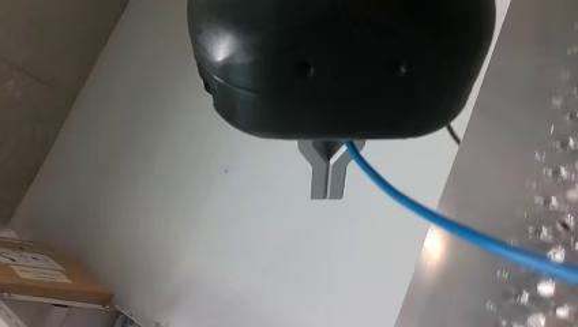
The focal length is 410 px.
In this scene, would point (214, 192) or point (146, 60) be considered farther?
point (146, 60)

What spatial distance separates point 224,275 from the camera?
118.7 cm

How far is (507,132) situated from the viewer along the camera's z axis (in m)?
0.276

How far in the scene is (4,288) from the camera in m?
1.060

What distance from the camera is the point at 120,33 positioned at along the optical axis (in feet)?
6.728

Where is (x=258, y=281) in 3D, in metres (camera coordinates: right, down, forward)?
(-0.096, 0.285, 1.124)

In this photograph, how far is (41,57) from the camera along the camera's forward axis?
1.896 m

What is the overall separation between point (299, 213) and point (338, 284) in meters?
0.224

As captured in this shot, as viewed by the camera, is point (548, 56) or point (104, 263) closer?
point (548, 56)

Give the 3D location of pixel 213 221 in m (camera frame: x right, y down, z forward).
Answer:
(-0.248, 0.139, 1.279)

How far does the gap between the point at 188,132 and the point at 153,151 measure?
177 millimetres

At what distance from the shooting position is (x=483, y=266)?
252 mm

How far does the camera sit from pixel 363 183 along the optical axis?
3.475 ft

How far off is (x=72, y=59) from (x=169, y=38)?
1.828 feet

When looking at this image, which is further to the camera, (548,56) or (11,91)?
(11,91)

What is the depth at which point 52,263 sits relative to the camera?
1383 mm

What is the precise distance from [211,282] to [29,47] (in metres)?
1.446

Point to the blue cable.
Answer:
[436, 218]
